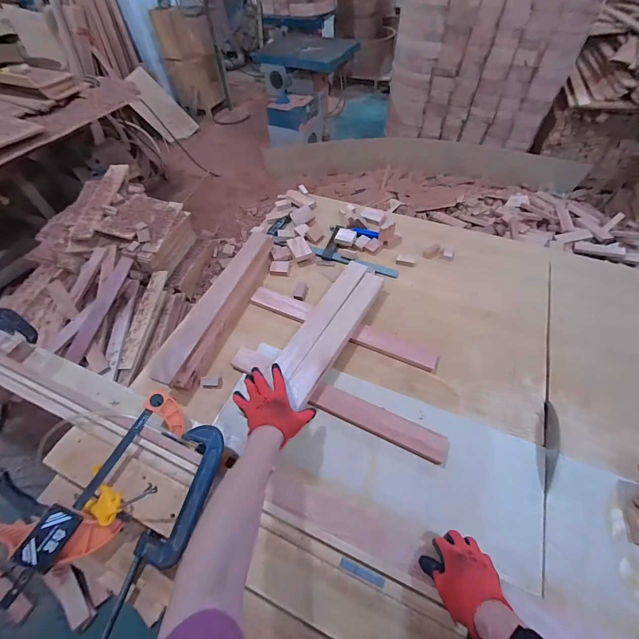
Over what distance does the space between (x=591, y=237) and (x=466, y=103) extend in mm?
1373

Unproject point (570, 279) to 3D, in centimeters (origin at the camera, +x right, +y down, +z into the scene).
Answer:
(75.5, -12.1, 94.8)

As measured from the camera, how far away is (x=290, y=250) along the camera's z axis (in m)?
1.028

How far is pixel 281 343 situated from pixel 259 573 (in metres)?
0.485

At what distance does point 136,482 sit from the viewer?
62.7 cm

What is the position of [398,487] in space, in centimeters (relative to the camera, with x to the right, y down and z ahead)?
(16.4, 34.8, 65.3)

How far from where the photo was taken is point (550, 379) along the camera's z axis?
78.8 cm

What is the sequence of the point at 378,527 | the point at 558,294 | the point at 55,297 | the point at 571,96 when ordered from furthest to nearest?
the point at 571,96, the point at 55,297, the point at 558,294, the point at 378,527

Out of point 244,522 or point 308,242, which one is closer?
point 244,522

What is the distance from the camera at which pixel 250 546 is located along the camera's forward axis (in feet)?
1.312

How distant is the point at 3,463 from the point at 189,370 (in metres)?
1.404

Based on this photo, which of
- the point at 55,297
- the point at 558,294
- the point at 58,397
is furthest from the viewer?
the point at 55,297

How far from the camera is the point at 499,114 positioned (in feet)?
7.299

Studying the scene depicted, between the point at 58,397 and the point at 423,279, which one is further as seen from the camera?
the point at 423,279

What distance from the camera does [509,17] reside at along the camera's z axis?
1.853m

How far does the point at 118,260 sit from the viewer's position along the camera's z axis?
1.494 meters

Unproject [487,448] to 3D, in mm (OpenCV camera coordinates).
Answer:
(363, 279, 679)

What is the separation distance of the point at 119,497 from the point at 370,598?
0.475m

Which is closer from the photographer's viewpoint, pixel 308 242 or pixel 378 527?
pixel 378 527

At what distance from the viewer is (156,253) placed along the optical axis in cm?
153.4

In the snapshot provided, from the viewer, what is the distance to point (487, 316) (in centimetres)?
88.2

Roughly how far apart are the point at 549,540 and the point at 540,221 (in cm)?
159.2

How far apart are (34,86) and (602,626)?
119.43 inches
